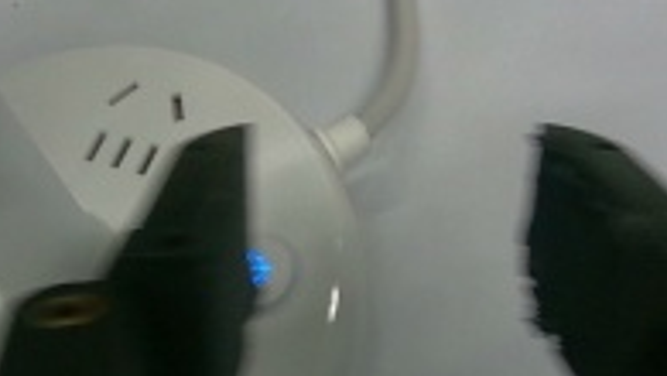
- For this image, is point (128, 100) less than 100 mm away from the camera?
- no
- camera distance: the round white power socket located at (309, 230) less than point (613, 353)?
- no
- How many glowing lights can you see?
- One
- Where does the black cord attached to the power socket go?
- The cord isn't black; it's whitish, and runs up out of view.
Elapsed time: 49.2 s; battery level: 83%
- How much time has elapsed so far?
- So far, 49.2 s have elapsed.
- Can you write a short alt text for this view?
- A round white power socket with a thick cord sits on a pale surface between two dark gripper fingers.
